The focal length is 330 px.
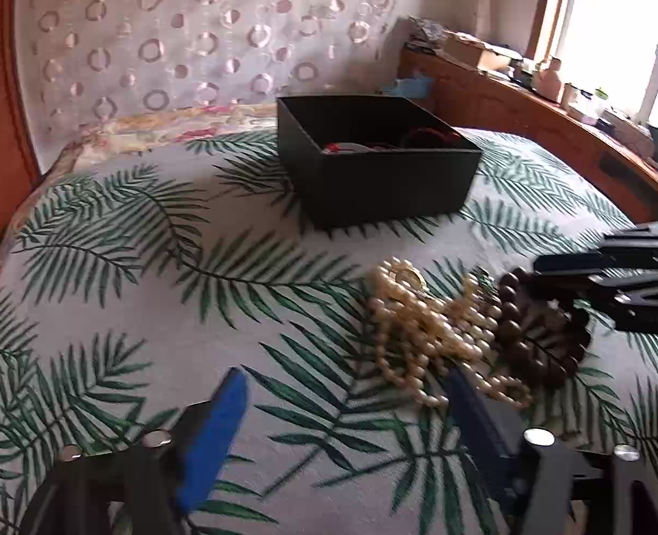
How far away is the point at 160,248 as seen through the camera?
20.1cm

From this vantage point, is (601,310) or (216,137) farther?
(216,137)

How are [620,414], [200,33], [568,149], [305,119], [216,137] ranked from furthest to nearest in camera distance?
[200,33], [568,149], [216,137], [305,119], [620,414]

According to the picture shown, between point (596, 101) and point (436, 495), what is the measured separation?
184.5cm

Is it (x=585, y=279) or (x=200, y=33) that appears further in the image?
(x=200, y=33)

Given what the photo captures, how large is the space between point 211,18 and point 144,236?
1.93 m

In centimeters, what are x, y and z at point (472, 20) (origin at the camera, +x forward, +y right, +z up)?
(156.7, 89.4, 163.0)

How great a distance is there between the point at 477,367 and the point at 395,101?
258 millimetres

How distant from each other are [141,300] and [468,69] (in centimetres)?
190.5

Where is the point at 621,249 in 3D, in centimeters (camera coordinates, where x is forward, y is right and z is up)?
(16.6, 20.5, 1.6)

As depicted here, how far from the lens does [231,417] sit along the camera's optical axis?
0.09m

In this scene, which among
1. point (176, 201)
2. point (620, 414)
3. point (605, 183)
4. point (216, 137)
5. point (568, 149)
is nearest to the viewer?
point (620, 414)

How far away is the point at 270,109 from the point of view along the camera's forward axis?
1248 millimetres

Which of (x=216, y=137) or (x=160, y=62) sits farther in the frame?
(x=160, y=62)

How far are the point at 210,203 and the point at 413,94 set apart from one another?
184.5cm

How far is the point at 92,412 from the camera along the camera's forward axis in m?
0.12

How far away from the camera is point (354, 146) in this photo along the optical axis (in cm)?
25.5

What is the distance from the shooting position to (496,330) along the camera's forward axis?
166mm

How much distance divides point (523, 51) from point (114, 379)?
229.7 centimetres

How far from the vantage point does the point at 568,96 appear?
3.748 ft

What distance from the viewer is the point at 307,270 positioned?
196mm

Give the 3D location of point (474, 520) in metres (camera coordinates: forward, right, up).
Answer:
(0.098, 0.059, -0.105)

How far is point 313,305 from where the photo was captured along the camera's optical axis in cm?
17.8
